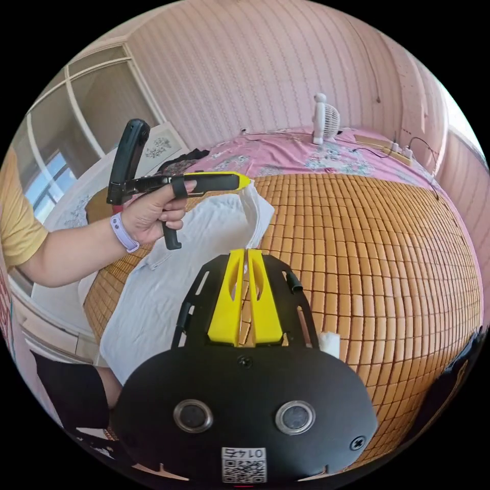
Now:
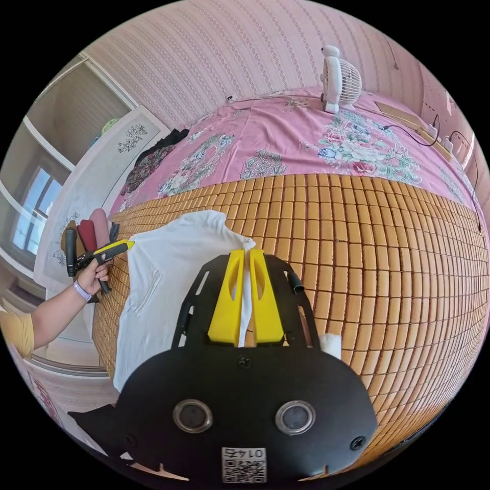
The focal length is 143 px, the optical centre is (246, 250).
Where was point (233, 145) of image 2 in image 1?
[249, 161]
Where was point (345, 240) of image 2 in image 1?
[318, 196]
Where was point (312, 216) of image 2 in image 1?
[299, 189]
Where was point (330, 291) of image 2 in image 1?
[311, 215]
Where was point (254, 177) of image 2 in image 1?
[265, 175]
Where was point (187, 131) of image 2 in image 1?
[207, 151]
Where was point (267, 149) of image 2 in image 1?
[273, 163]
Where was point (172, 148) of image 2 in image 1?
[196, 161]
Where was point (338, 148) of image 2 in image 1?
[317, 163]
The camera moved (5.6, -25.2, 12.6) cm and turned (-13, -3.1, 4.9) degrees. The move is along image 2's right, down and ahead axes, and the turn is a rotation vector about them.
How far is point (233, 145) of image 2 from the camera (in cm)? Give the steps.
In image 1: (249, 161)
Lens distortion: too large to triangulate
Depth ≈ 46.3 cm
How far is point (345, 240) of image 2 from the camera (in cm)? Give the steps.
In image 1: (318, 196)
Lens distortion: too large to triangulate
Depth ≈ 20.9 cm
